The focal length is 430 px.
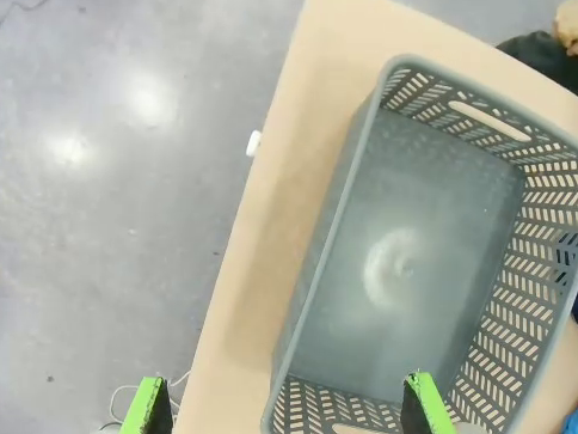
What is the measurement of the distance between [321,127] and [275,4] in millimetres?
1022

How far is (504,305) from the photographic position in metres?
0.393

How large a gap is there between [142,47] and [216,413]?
1.157 meters

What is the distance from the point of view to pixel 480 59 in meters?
0.412

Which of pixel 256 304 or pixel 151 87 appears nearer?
pixel 256 304

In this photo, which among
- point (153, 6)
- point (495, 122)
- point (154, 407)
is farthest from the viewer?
point (153, 6)

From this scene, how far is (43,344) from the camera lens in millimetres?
1249

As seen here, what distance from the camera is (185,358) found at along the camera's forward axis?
4.191 feet

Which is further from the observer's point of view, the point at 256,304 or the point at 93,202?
the point at 93,202

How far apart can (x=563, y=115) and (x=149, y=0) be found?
4.056 feet

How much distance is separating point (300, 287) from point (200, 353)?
5.27 inches

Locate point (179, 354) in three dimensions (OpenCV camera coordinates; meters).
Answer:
(-0.339, 0.426, 1.276)

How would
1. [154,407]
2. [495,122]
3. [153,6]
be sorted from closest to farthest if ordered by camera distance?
[154,407] → [495,122] → [153,6]

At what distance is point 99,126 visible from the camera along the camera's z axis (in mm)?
1234

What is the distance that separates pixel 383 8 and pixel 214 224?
3.106 feet

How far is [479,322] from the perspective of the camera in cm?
42.6

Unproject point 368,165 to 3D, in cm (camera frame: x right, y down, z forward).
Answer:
(7.6, -4.9, 40.8)

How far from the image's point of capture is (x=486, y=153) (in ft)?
1.361

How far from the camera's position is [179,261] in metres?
1.262

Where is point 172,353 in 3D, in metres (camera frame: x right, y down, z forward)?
(-0.362, 0.423, 1.276)

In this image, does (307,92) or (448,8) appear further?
(448,8)

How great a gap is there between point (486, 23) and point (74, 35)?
4.506 ft

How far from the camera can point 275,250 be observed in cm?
41.2
